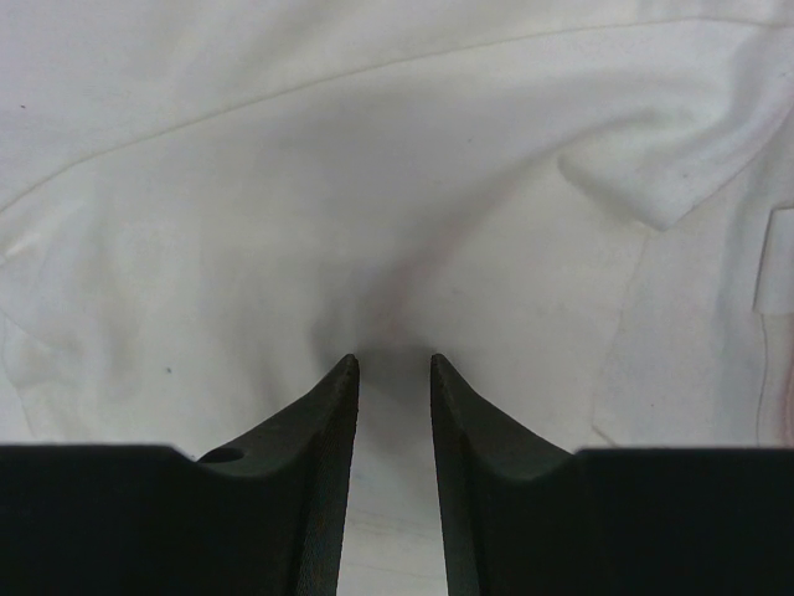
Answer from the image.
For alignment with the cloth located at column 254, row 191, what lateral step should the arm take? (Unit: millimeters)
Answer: left 41 millimeters
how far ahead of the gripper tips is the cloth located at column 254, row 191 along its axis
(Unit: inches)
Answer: ~1.4 inches
